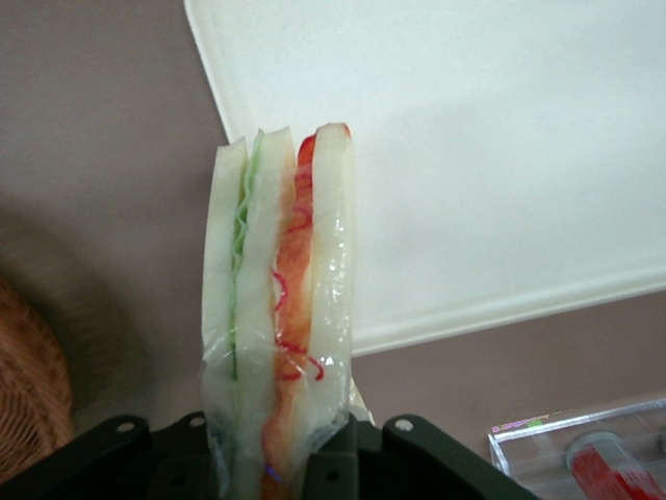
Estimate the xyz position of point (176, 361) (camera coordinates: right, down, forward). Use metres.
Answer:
(-0.125, 0.084, 0.316)

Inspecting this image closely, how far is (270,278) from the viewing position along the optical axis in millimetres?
111

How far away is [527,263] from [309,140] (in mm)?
220

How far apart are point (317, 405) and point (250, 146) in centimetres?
19.1

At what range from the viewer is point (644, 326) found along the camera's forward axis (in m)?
0.32

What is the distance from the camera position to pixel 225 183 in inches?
5.07

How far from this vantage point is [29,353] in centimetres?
24.9

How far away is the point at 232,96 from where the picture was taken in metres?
0.24

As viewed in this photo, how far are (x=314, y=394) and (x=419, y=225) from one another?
0.19 meters

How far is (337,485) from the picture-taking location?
0.271ft

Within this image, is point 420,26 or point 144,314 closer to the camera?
point 420,26

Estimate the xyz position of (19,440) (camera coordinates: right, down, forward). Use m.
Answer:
(-0.204, 0.119, 0.259)

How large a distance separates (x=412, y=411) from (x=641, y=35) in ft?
1.00

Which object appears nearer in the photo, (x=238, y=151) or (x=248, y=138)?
(x=238, y=151)

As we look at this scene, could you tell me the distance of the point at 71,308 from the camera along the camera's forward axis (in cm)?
29.5

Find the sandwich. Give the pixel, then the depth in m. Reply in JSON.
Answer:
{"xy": [280, 313], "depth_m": 0.108}

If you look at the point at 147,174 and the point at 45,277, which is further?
the point at 45,277

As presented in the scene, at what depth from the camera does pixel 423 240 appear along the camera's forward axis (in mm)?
281
